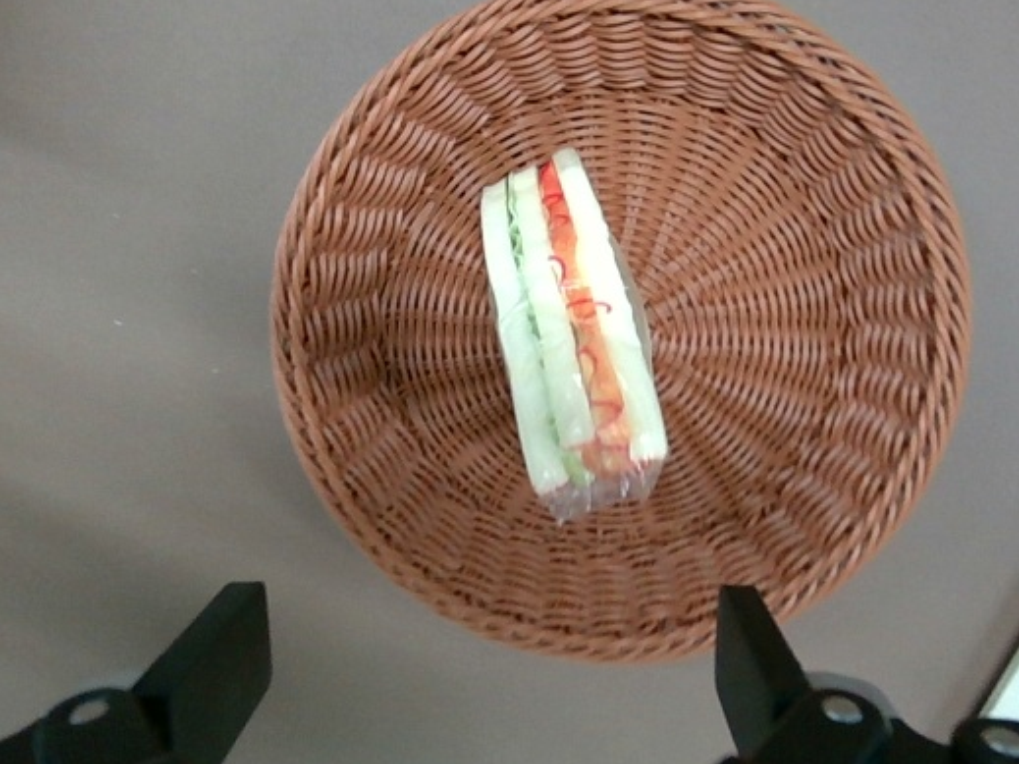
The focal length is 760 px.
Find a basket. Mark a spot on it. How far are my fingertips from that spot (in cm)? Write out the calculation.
Where the fingertips would meet: pixel (498, 596), depth: about 16.3 cm
Basket: pixel (815, 291), depth: about 35.3 cm
Ahead = object depth - fingertip depth = 35.3 - 16.3 = 19.0 cm
Right of the fingertips: about 13.3 cm
Down from the fingertips: about -8.0 cm
Total distance = sqrt(ahead^2 + right^2 + down^2) = sqrt(19.0^2 + 13.3^2 + (-8.0)^2) = 24.5 cm
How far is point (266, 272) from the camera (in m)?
0.372
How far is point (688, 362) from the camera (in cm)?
36.0
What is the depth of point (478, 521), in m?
0.373
